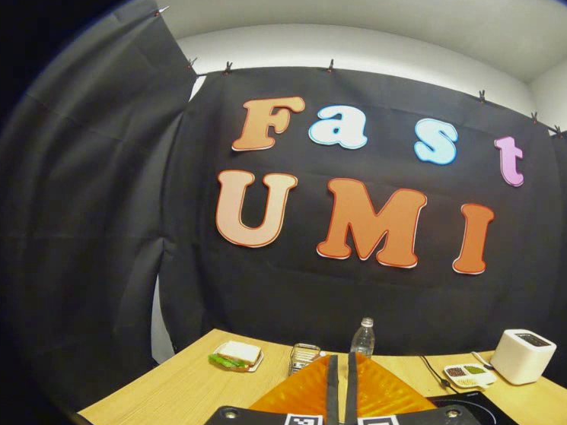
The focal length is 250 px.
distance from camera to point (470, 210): 682 mm
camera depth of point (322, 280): 811 mm
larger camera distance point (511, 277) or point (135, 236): point (135, 236)
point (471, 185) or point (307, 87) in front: point (471, 185)
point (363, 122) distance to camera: 870 mm
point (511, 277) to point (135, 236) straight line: 1472 mm
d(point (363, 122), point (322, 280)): 707 mm
